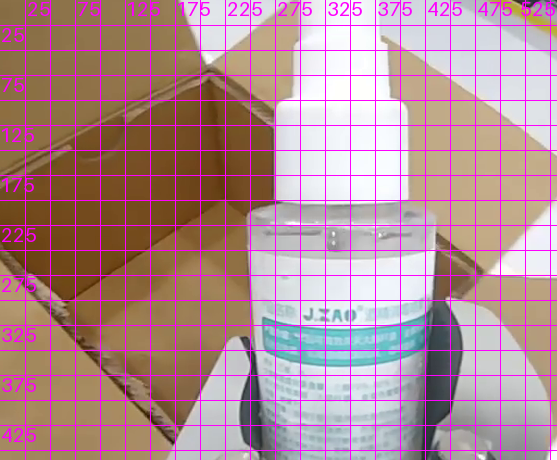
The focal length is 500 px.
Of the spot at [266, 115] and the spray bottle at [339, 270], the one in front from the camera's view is the spray bottle at [339, 270].
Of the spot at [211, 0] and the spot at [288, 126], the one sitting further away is the spot at [211, 0].
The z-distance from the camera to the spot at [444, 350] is 97 mm.
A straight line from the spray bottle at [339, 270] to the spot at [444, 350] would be 28 mm long.
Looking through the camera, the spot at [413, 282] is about 95 mm away.
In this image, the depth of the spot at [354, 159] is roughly 97 mm.
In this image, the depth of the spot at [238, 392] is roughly 103 mm.
